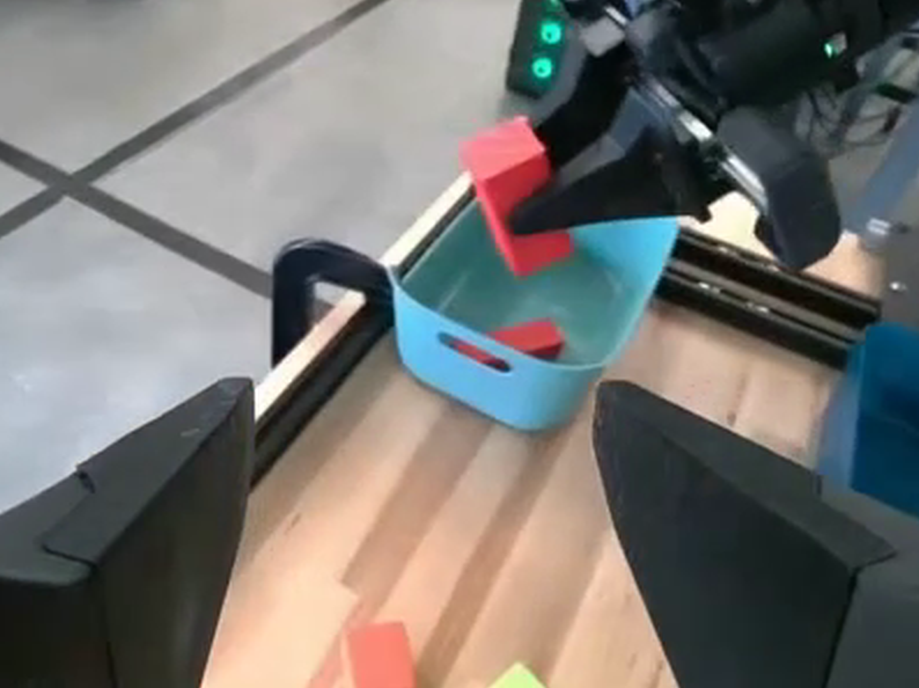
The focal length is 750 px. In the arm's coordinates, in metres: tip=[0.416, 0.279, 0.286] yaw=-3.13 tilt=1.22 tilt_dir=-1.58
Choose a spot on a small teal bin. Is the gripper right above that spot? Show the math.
Small teal bin: at (531, 316)
Going straight down, the gripper lands: below the picture
Gap right in the picture ~ 0.120 m
Gap up in the picture ~ 0.332 m
Picture right, in the arm's axes = (cos(yaw), sin(yaw)) = (cos(-3.13), sin(-3.13)) = (-1.000, -0.012)
Picture up, in the arm's axes = (-sin(yaw), cos(yaw)) = (0.012, -1.000)
Move = gap right * picture right + gap up * picture up = 0.120 * (-1.000, -0.012) + 0.332 * (0.012, -1.000) = (-0.116, -0.333) m
New position = tip + move = (0.416, 0.279) + (-0.116, -0.333) = (0.300, -0.054) m
Length of the move = sqrt((-0.116)**2 + (-0.333)**2) = 0.353 m
Lined up (within 0.02 m)? 0.353 >= 0.02, so no
